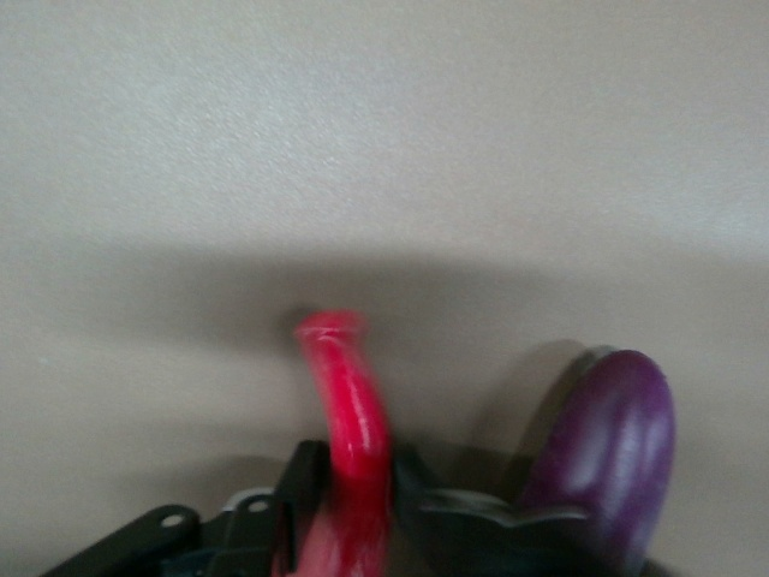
Operator: Sweeping across the image from its left edge, which of the red chili pepper at <345, 546> or the purple eggplant would the gripper draw level with first?
(1) the purple eggplant (2) the red chili pepper
Robot: 2
Operator: A vertical line starts at the photo's centre and slides sideways. To cross the purple eggplant before reaching a side edge, which way should it slide, right or left?
(1) right (2) left
Robot: 1
